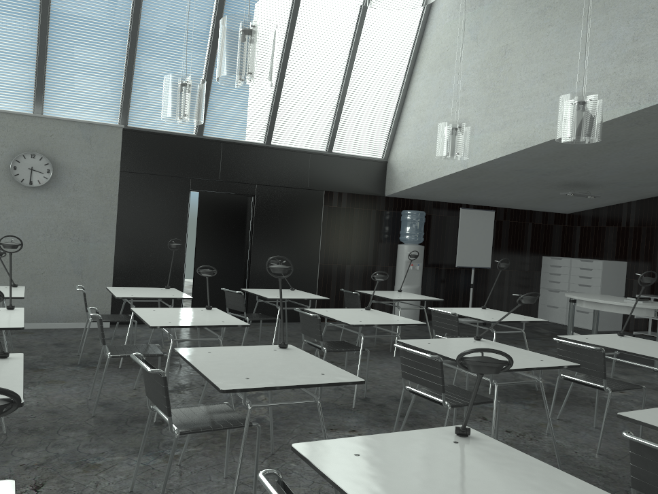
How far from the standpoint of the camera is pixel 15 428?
377 centimetres

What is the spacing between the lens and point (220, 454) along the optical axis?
140 inches

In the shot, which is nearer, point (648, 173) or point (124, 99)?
point (124, 99)

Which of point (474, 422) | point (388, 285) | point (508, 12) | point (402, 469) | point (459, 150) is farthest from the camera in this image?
point (388, 285)

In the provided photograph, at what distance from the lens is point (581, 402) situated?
5274 mm

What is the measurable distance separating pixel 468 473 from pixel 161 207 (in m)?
6.83

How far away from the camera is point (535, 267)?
36.2 feet

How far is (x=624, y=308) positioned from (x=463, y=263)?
120 inches

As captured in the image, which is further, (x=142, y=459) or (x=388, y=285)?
(x=388, y=285)

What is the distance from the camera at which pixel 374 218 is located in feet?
31.0

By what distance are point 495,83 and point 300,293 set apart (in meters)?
3.54

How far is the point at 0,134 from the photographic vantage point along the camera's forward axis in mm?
6901

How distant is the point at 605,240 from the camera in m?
10.6

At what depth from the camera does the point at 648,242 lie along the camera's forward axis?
9847 millimetres

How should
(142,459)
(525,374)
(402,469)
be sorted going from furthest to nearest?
(525,374)
(142,459)
(402,469)

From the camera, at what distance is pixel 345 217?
920 cm

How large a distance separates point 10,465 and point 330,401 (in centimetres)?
234

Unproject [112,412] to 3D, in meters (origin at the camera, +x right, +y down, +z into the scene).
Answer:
(-1.52, 1.16, 4.21)

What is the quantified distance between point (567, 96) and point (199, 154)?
16.0 feet

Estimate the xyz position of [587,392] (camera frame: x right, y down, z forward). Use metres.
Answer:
(2.42, 1.36, 5.66)

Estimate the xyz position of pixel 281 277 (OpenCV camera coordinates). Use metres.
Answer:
(-0.26, 0.17, 3.26)

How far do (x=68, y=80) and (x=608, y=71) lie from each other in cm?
608

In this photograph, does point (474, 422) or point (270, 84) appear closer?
point (270, 84)
